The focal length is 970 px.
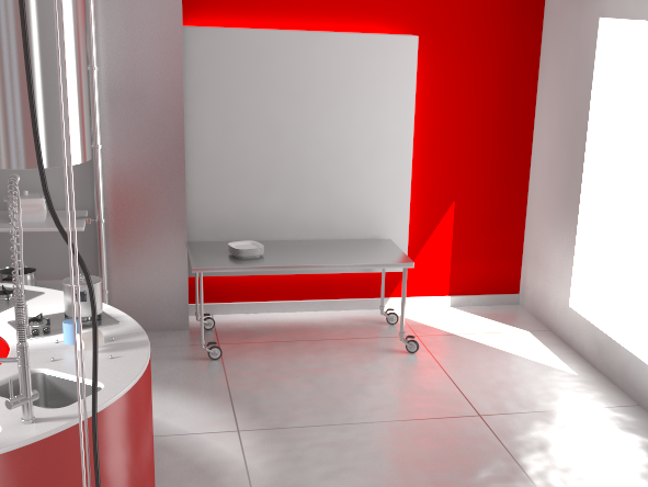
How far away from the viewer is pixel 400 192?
24.7 ft

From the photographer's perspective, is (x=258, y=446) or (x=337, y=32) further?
(x=337, y=32)

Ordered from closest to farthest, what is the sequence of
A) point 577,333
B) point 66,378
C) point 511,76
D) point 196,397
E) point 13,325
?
point 66,378
point 13,325
point 196,397
point 577,333
point 511,76

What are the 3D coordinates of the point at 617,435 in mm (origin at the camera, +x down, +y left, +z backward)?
(1162, -1778, -5712)

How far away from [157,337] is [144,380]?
9.82 feet

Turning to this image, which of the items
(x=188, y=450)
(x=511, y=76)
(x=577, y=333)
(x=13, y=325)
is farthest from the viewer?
(x=511, y=76)

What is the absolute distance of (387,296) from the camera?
804 centimetres

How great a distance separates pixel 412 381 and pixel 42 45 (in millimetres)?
3281

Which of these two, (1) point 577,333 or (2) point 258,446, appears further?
(1) point 577,333

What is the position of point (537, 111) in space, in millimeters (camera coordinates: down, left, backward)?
(-1066, -1725, -7828)

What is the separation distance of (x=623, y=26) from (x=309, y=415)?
347 centimetres

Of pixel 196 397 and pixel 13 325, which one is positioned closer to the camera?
pixel 13 325

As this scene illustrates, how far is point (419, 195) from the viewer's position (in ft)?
25.8

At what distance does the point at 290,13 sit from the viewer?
736 cm

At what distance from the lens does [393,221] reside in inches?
298

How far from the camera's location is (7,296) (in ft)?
17.1

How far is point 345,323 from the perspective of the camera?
7675 mm

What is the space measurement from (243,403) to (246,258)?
3.86ft

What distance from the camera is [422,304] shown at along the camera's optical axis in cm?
810

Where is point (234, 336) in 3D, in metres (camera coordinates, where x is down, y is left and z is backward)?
(0.70, 0.67, -7.32)

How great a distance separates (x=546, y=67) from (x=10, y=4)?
452 cm

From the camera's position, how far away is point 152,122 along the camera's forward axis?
23.0 feet

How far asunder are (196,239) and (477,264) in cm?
237
